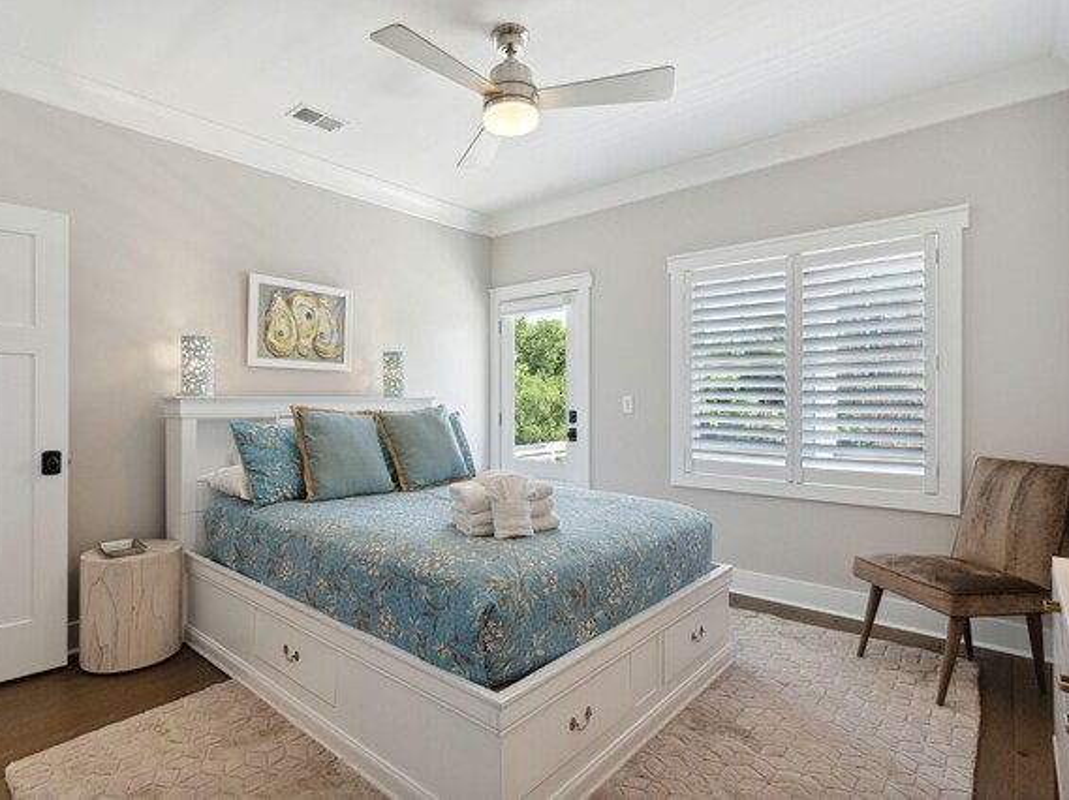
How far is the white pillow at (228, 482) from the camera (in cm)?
315.4
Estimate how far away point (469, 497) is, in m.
2.340
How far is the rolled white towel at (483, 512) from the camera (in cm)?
236.8
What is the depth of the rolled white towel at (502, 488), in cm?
234.2
